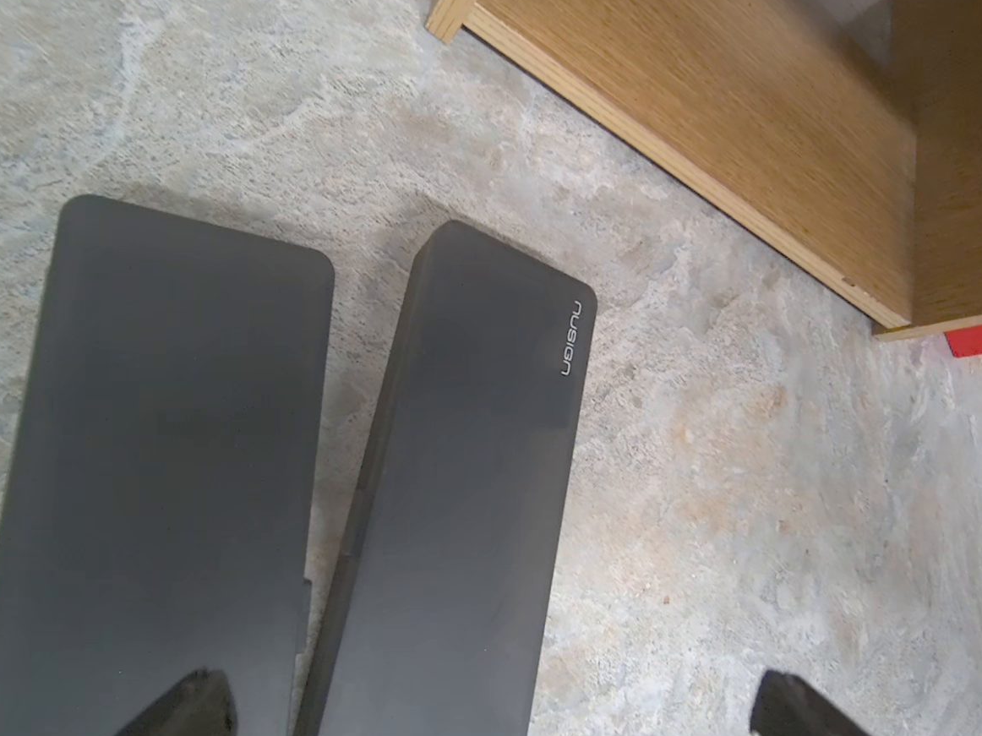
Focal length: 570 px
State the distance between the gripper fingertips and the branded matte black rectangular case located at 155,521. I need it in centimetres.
10

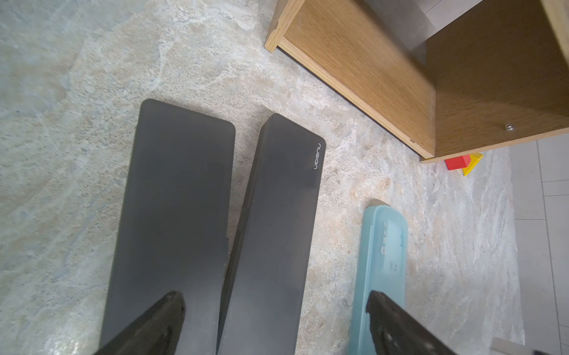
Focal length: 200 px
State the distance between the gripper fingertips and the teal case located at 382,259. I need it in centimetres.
20

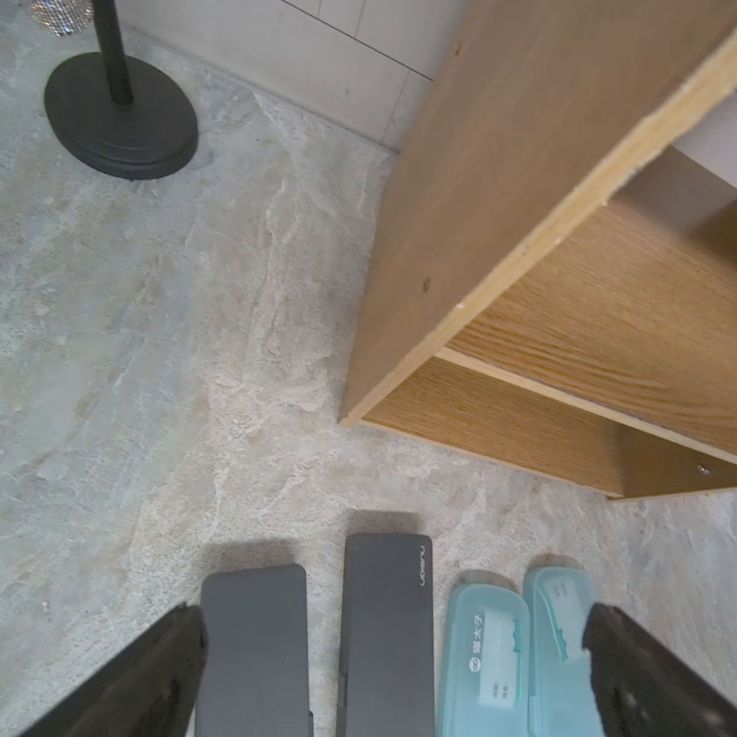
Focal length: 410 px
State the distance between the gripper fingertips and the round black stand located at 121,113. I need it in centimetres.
43

